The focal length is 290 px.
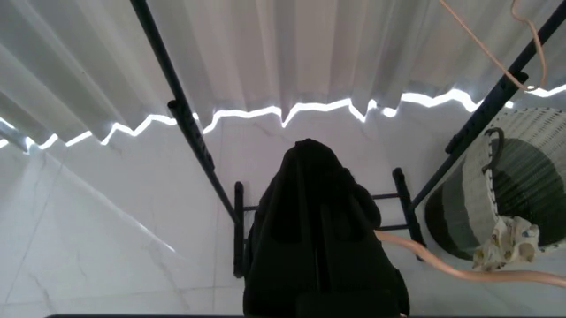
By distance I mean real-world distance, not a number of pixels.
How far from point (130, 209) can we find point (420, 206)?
1.257m

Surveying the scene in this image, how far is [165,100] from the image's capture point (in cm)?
141.8

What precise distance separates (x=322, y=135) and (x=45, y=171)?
53.22 inches

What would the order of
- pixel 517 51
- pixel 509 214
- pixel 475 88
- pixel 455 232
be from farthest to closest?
pixel 475 88, pixel 517 51, pixel 509 214, pixel 455 232

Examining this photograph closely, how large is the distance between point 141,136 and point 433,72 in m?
1.490

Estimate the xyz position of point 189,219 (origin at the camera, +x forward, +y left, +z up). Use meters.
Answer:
(1.231, 0.398, -0.253)

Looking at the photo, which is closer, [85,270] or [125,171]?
[85,270]

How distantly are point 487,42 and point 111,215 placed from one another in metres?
1.816

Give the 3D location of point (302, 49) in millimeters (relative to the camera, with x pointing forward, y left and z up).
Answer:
(1241, -86, 482)

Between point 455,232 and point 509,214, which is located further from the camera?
point 509,214

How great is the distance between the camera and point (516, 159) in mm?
1070

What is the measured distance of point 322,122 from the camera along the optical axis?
1.476 m

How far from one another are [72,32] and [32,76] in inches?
11.31

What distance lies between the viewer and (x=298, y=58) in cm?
128.1

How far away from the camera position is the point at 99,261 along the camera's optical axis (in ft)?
3.749

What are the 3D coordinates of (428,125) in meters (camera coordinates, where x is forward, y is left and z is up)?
(1.454, -0.744, 0.179)

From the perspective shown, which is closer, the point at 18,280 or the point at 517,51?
the point at 18,280

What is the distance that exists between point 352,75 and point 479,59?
587mm

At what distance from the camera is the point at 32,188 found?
4.328 ft

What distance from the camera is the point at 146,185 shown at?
1320 millimetres

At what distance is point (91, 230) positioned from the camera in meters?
1.210

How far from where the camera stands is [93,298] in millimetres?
1069

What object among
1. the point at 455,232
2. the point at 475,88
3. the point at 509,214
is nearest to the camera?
the point at 455,232
